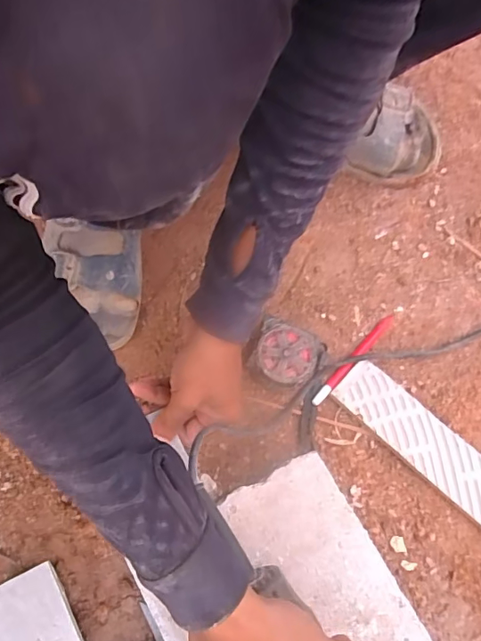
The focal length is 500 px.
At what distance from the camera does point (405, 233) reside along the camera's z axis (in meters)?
0.642

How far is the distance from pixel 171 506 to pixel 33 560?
0.270 metres

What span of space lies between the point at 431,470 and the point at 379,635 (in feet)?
0.602

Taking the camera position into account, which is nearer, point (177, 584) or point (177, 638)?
point (177, 584)

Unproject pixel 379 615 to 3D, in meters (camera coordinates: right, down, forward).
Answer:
(0.112, 0.248, 0.396)

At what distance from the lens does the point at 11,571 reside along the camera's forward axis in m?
0.416

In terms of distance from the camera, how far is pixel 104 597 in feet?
1.409

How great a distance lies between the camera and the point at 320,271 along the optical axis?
0.596 meters

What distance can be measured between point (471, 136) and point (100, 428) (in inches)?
25.34

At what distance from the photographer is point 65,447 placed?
0.807 feet

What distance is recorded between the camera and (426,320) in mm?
595

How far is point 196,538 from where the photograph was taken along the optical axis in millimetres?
258

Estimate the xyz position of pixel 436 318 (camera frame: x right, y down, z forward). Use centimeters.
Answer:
(20.7, 0.9, 59.8)

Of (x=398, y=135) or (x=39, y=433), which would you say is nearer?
(x=39, y=433)

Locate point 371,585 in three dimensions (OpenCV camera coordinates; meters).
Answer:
(0.107, 0.226, 0.404)

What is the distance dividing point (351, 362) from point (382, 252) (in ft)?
0.489

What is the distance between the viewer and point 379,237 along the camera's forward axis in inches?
25.01

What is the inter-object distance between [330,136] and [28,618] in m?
0.449

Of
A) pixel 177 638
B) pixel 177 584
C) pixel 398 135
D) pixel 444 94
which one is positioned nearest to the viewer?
pixel 177 584

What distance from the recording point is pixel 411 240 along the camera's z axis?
64.1cm

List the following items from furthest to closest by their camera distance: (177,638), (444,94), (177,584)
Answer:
(444,94) → (177,638) → (177,584)

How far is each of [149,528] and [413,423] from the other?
14.41 inches
